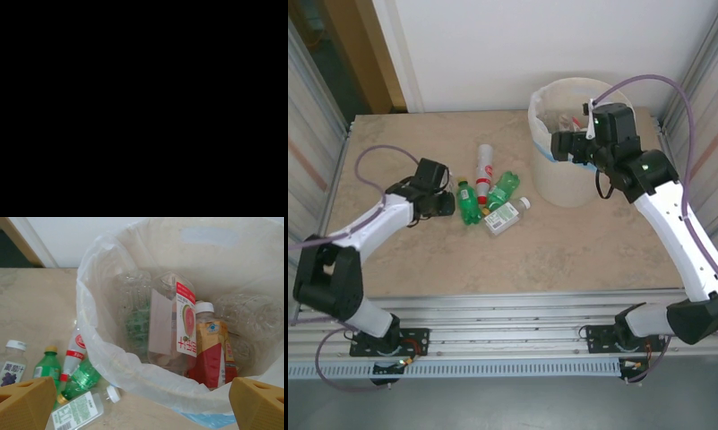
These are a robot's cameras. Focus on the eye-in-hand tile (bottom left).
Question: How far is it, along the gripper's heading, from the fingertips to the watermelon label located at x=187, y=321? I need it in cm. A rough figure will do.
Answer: 14 centimeters

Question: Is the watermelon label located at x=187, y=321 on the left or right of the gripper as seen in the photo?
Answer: right

